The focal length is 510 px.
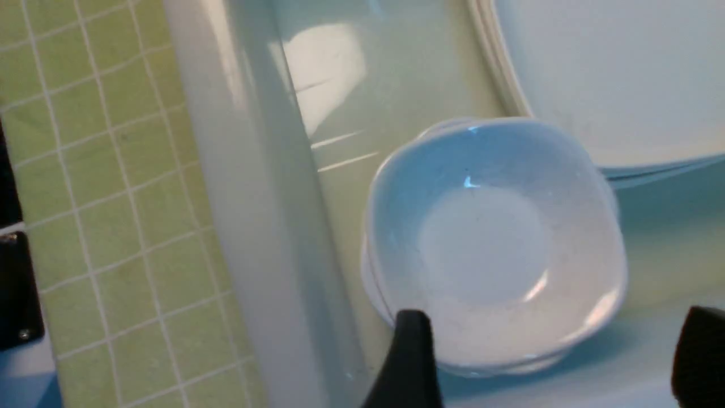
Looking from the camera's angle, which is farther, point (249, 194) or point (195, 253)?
point (195, 253)

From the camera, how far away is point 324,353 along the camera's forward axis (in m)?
0.227

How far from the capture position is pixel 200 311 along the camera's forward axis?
14.11 inches

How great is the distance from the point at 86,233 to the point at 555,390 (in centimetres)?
32.8

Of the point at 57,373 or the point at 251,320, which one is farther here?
the point at 57,373

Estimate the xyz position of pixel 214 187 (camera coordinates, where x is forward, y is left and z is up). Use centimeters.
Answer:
(22.4, 6.9, 1.1)

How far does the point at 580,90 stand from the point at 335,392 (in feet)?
0.757

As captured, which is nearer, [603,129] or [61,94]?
[603,129]

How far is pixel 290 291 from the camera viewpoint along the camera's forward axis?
217 mm

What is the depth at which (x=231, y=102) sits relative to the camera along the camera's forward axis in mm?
231

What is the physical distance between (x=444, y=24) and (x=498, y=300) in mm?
216

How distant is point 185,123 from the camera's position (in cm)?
38.5

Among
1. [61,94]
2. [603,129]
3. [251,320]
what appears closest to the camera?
[251,320]

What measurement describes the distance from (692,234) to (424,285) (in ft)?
0.658

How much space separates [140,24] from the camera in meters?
0.401

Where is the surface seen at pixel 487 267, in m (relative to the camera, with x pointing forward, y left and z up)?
(0.272, -0.061, -0.029)

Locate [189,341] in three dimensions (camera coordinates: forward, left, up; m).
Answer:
(0.355, 0.127, -0.088)

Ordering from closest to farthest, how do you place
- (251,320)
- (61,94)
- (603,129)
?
1. (251,320)
2. (603,129)
3. (61,94)

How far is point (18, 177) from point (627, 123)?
424 mm

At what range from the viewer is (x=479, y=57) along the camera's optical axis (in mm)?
373

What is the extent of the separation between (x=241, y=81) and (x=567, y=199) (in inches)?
6.78

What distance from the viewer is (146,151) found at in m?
0.382

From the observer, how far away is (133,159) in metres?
0.382
